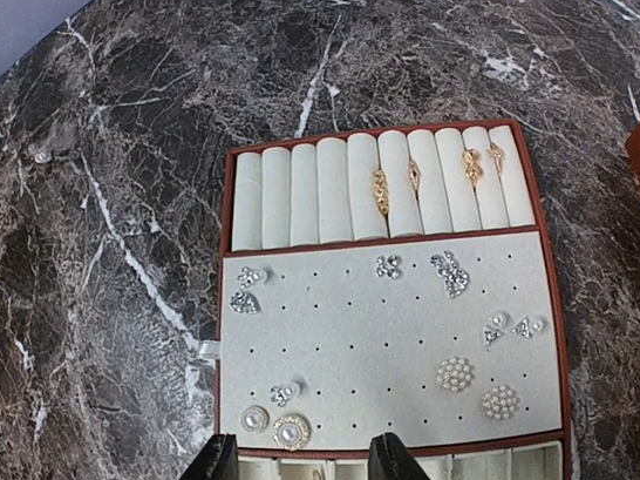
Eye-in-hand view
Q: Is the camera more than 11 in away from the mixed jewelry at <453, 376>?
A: No
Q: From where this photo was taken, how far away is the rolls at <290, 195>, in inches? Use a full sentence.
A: From the viewpoint of this photo, the rolls at <290, 195> is 7.8 in away.
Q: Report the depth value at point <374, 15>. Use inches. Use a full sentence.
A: The camera sees point <374, 15> at a depth of 10.3 in.
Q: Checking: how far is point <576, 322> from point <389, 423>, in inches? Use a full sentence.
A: The distance separating point <576, 322> and point <389, 423> is roughly 4.1 in.
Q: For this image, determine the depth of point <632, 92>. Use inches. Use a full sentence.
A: Point <632, 92> is at a depth of 8.0 in.
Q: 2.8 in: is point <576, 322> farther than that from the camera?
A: Yes
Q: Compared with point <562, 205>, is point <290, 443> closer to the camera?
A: Yes
